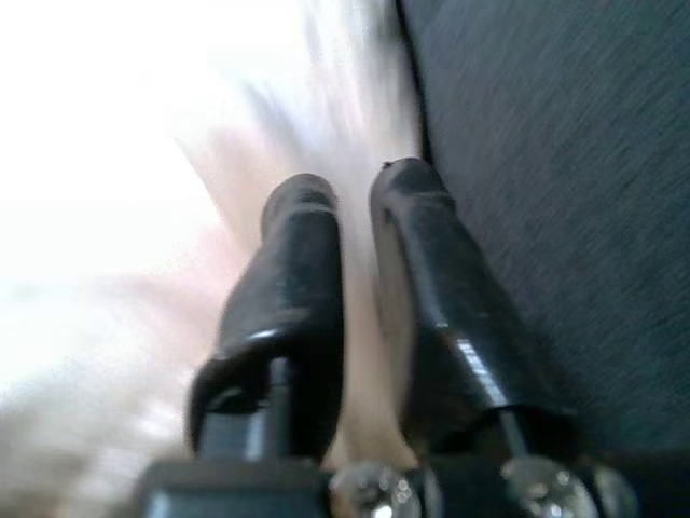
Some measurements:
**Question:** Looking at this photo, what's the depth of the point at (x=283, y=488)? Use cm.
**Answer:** Roughly 5.1 cm from the viewpoint.

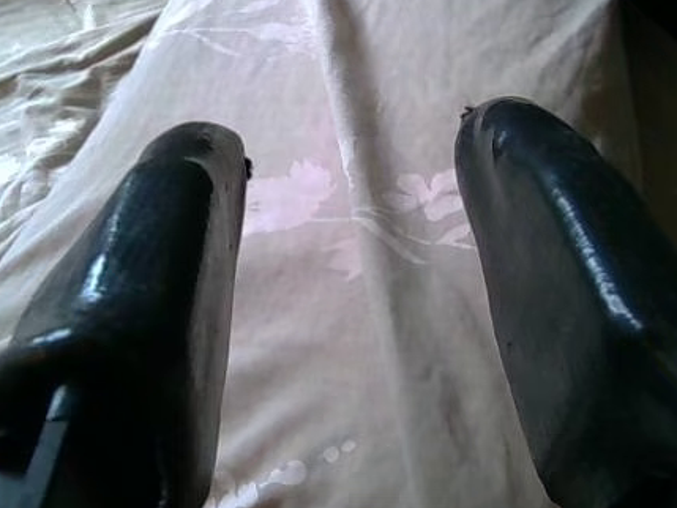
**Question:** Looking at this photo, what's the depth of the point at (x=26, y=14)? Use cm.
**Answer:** Roughly 73.3 cm from the viewpoint.

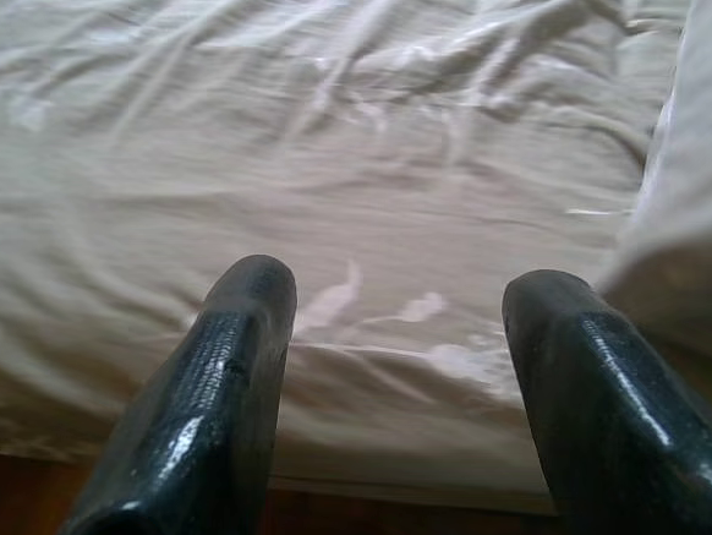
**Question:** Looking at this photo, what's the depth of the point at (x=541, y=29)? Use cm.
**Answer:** Roughly 42.4 cm from the viewpoint.

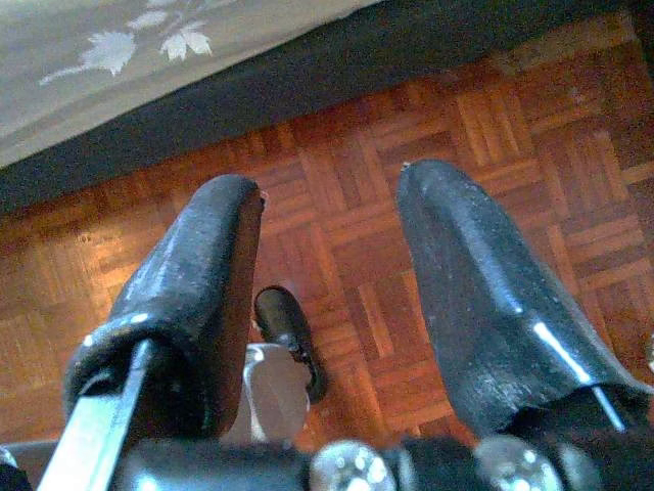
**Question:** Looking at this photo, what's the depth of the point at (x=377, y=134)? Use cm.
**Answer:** Roughly 69.0 cm from the viewpoint.

